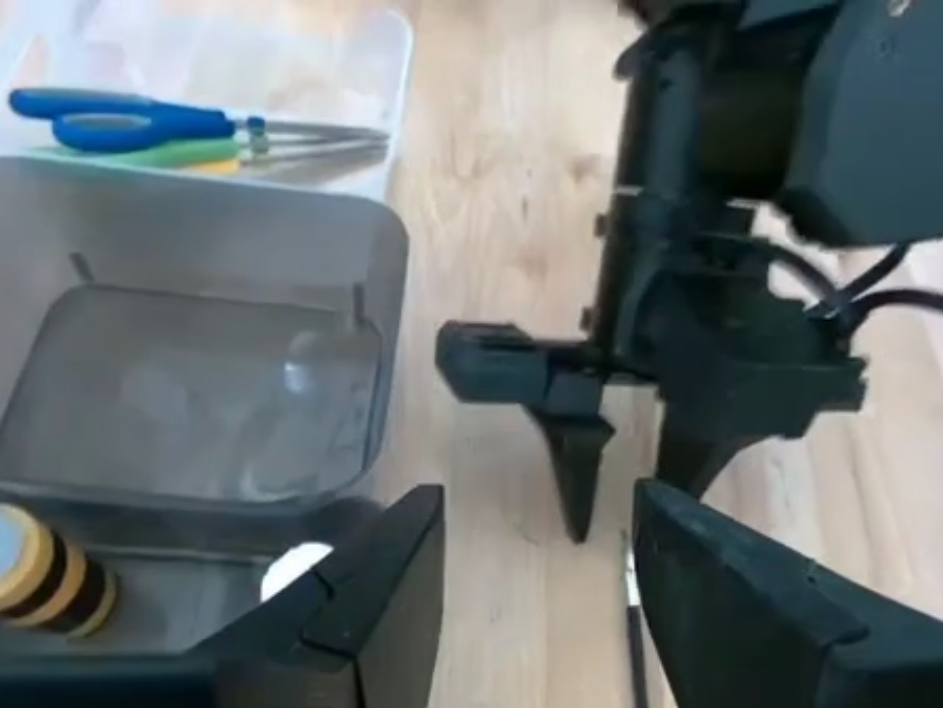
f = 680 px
the empty grey tray at (131, 360) sideways correction: 18 centimeters to the left
the empty grey tray at (131, 360) along-axis offset from the gripper tips: 23 centimeters
